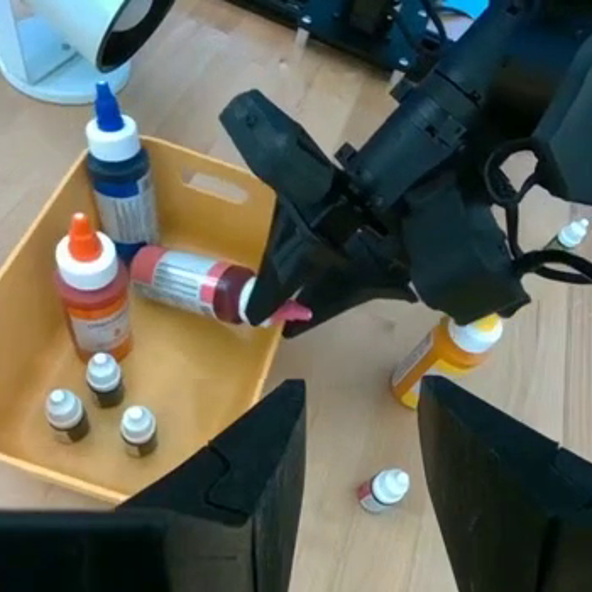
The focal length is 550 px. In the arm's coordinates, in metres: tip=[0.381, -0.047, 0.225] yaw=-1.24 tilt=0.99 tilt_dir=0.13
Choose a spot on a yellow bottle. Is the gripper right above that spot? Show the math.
Yellow bottle: at (449, 354)
Where the gripper would land: (209, 585)
Error right in the image ≈ 0.118 m
Error up in the image ≈ 0.116 m
Image right, in the arm's axes = (cos(yaw), sin(yaw)) = (cos(-1.24), sin(-1.24)) = (0.325, -0.946)
Image up, in the arm's axes = (-sin(yaw), cos(yaw)) = (0.946, 0.325)
Move = error right * image right + error up * image up = 0.118 * (0.325, -0.946) + 0.116 * (0.946, 0.325) = (0.148, -0.074) m
New position = tip + move = (0.381, -0.047) + (0.148, -0.074) = (0.529, -0.121) m
Length of the move = sqrt(0.148^2 + (-0.074)^2) = 0.165 m
Lined up (within 0.02 m)? 0.165 >= 0.02, so no
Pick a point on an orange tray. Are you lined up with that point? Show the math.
Orange tray: at (197, 364)
Where the gripper would land: (209, 585)
Error right in the image ≈ -0.022 m
Error up in the image ≈ 0.127 m
Image right, in the arm's axes = (cos(yaw), sin(yaw)) = (cos(-1.24), sin(-1.24)) = (0.325, -0.946)
Image up, in the arm's axes = (-sin(yaw), cos(yaw)) = (0.946, 0.325)
Move = error right * image right + error up * image up = -0.022 * (0.325, -0.946) + 0.127 * (0.946, 0.325) = (0.113, 0.062) m
New position = tip + move = (0.381, -0.047) + (0.113, 0.062) = (0.494, 0.015) m
Length of the move = sqrt(0.113^2 + 0.062^2) = 0.129 m
Lined up (within 0.02 m)? 0.129 >= 0.02, so no
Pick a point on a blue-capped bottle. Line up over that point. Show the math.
Blue-capped bottle: at (119, 161)
Where the gripper would land: (209, 585)
Error right in the image ≈ -0.081 m
Error up in the image ≈ 0.184 m
Image right, in the arm's axes = (cos(yaw), sin(yaw)) = (cos(-1.24), sin(-1.24)) = (0.325, -0.946)
Image up, in the arm's axes = (-sin(yaw), cos(yaw)) = (0.946, 0.325)
Move = error right * image right + error up * image up = -0.081 * (0.325, -0.946) + 0.184 * (0.946, 0.325) = (0.148, 0.136) m
New position = tip + move = (0.381, -0.047) + (0.148, 0.136) = (0.529, 0.089) m
Length of the move = sqrt(0.148^2 + 0.136^2) = 0.201 m
Already lined up (within 0.02 m)? 0.201 >= 0.02, so no
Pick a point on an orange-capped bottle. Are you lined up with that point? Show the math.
Orange-capped bottle: at (92, 276)
Where the gripper would land: (209, 585)
Error right in the image ≈ -0.081 m
Error up in the image ≈ 0.120 m
Image right, in the arm's axes = (cos(yaw), sin(yaw)) = (cos(-1.24), sin(-1.24)) = (0.325, -0.946)
Image up, in the arm's axes = (-sin(yaw), cos(yaw)) = (0.946, 0.325)
Move = error right * image right + error up * image up = -0.081 * (0.325, -0.946) + 0.120 * (0.946, 0.325) = (0.087, 0.116) m
New position = tip + move = (0.381, -0.047) + (0.087, 0.116) = (0.468, 0.069) m
Length of the move = sqrt(0.087^2 + 0.116^2) = 0.145 m
Lined up (within 0.02 m)? 0.145 >= 0.02, so no
